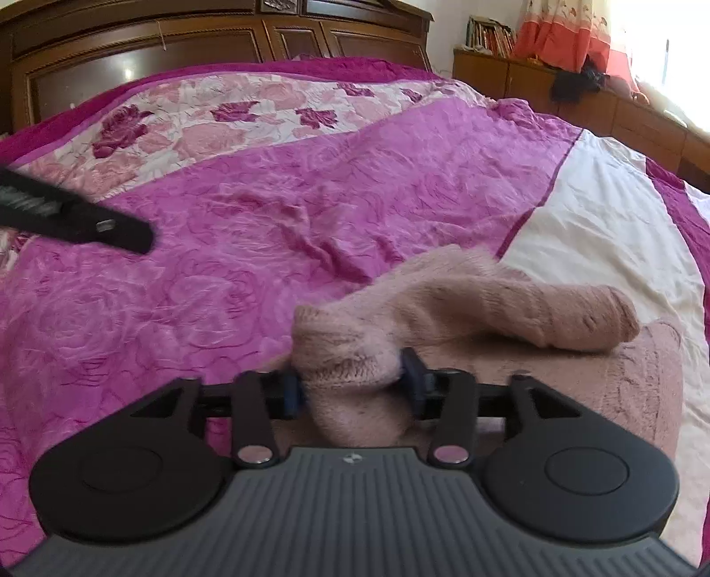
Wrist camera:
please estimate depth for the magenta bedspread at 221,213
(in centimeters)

34.7

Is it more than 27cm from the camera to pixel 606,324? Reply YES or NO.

NO

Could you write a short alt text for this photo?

A black gripper holds a bunched-up piece of dusty pink fabric above a bed with colourful floral bedding.

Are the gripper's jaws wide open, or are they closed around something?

They are closed around a bunched fold of soft pink fabric, which keeps the fingertips apart.

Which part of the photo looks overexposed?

The window area at the upper right

